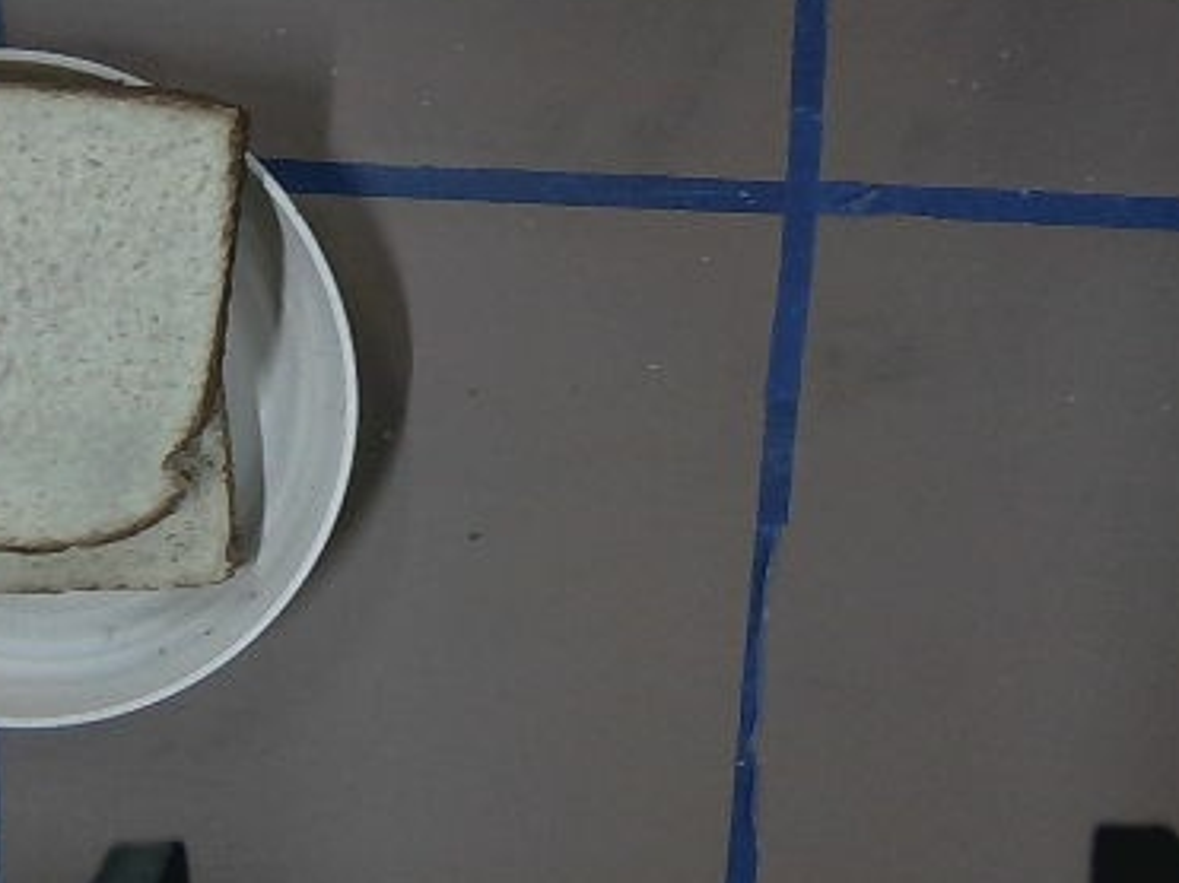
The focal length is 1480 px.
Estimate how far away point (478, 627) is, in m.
0.465
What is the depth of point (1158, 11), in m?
0.438
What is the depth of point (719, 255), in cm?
44.8
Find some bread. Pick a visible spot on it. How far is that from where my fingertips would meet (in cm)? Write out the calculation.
Where the fingertips would meet: pixel (630, 865), depth ≈ 16.0 cm
Bread: pixel (39, 230), depth ≈ 40.1 cm
Ahead = object depth - fingertip depth = 40.1 - 16.0 = 24.1 cm
Right of the fingertips ≈ -14.3 cm
Down from the fingertips ≈ -8.6 cm
Distance = √(ahead² + right² + down²) = √(24.1² + (-14.3)² + (-8.6)²) = 29.3 cm
